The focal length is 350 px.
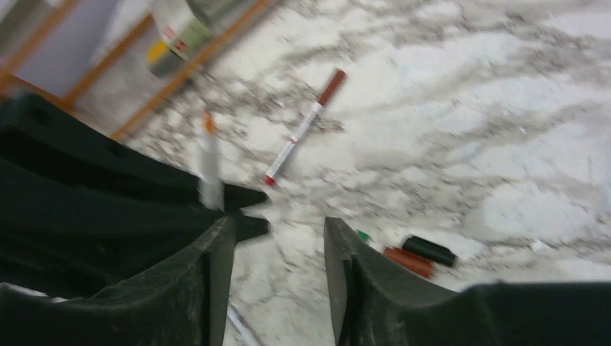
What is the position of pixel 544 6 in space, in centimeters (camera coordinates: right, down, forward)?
(20.4, -14.2, 30.6)

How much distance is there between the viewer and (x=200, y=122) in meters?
0.46

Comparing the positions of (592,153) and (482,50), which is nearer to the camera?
(592,153)

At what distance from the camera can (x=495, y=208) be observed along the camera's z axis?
272 millimetres

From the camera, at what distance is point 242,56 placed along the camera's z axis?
0.46m

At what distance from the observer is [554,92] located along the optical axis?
28.0 centimetres

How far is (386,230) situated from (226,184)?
0.17 m

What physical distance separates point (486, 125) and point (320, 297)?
204 millimetres

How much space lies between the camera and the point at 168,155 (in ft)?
1.52

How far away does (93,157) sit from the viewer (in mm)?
151

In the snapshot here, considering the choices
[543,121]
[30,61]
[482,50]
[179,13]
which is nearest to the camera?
[543,121]

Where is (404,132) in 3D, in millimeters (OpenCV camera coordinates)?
(91, -37, 326)

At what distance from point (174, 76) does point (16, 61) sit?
177mm

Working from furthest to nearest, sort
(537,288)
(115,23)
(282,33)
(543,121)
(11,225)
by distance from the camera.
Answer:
(115,23) → (282,33) → (543,121) → (11,225) → (537,288)

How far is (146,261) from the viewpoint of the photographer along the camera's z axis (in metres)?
0.17

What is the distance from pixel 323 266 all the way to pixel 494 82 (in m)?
0.22

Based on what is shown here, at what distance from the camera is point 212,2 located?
0.48 meters

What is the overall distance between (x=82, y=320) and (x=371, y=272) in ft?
0.21

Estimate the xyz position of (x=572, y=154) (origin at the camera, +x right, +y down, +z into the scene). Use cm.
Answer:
(19.7, -1.3, 26.1)

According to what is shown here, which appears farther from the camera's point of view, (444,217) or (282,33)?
(282,33)

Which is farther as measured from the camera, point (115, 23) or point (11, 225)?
point (115, 23)

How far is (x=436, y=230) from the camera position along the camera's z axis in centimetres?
28.6

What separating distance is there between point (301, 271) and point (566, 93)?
0.26 metres
